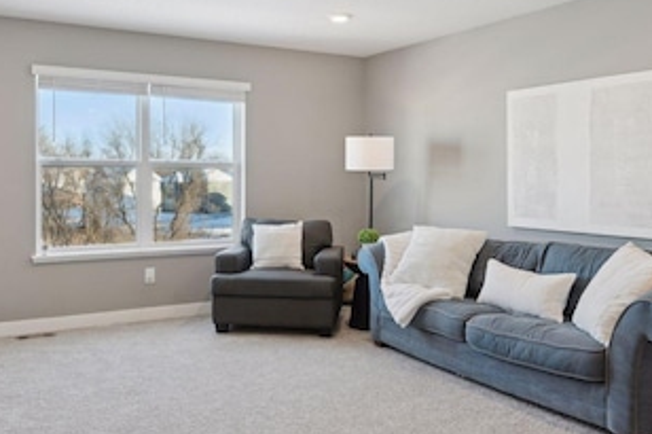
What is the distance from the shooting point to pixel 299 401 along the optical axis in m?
3.80

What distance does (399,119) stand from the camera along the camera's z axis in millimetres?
6316

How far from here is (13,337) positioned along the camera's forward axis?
503cm

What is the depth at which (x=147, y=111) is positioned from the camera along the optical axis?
223 inches

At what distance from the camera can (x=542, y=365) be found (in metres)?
3.58

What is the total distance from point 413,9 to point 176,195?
2521mm

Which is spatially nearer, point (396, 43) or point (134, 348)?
point (134, 348)

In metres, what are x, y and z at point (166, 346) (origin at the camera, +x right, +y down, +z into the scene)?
(-1.13, 0.90, 4.86)

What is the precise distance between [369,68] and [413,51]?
71 cm

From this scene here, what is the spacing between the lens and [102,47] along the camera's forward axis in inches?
212

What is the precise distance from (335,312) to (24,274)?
93.7 inches

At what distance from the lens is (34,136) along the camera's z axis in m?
5.16

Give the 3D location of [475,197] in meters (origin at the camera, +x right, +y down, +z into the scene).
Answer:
(1.17, -0.16, 5.51)

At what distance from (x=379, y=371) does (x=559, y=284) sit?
121 centimetres

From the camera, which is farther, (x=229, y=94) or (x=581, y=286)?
(x=229, y=94)

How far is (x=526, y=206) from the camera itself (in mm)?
5017

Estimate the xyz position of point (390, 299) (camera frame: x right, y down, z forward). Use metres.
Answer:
(0.42, 0.54, 4.66)

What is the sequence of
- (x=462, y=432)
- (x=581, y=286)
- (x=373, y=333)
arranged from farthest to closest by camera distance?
(x=373, y=333) → (x=581, y=286) → (x=462, y=432)

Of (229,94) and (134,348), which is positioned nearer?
(134,348)

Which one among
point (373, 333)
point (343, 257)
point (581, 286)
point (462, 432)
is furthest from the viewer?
point (343, 257)

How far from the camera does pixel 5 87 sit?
16.5 ft

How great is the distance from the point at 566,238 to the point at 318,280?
5.81 ft

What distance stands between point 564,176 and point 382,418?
217 centimetres
